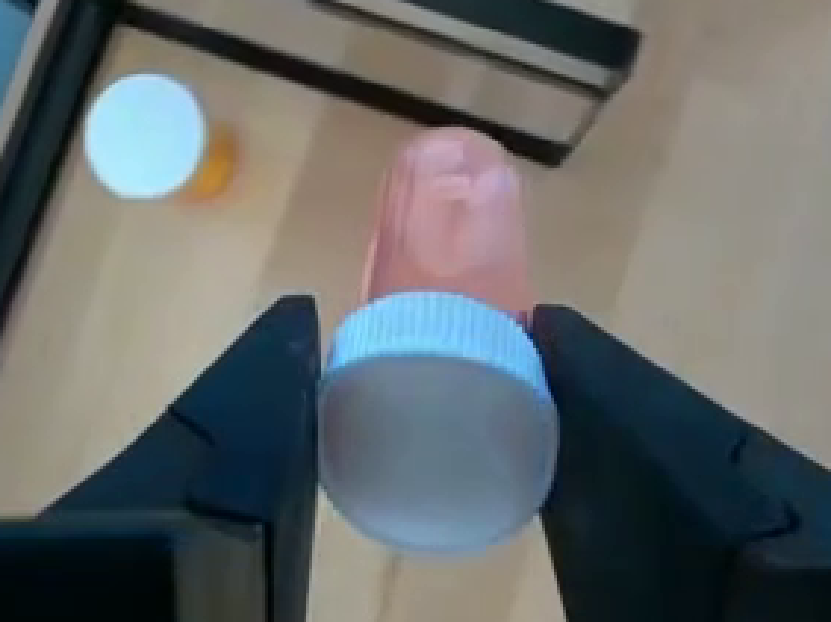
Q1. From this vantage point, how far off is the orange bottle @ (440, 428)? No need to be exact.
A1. 9 centimeters

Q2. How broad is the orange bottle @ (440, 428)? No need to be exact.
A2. 2 centimeters

